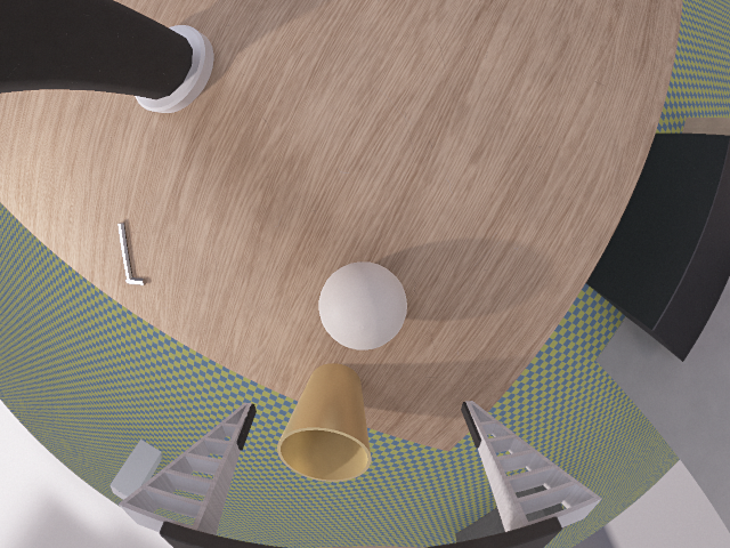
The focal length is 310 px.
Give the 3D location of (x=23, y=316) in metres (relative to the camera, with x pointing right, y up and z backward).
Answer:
(-2.547, -0.319, -1.236)

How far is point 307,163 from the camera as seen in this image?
248 millimetres

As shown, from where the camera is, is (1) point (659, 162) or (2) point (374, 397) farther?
(1) point (659, 162)

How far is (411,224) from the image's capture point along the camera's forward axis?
0.26m

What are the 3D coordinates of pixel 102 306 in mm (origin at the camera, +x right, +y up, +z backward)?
(-1334, -165, -1149)

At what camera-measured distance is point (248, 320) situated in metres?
0.30

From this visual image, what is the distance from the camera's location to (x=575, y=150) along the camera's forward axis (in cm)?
23.2

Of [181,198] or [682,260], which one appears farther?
[682,260]

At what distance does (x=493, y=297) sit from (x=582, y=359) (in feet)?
4.36

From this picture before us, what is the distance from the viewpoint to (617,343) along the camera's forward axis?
1082 mm

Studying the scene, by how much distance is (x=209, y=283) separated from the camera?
288 mm

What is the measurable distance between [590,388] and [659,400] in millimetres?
517

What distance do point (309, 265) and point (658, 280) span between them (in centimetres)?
109.8

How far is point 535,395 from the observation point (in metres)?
1.24

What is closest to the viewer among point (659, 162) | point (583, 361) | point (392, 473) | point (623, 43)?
point (623, 43)

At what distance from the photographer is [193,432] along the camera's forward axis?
4.601ft

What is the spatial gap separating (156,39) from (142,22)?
0.072ft
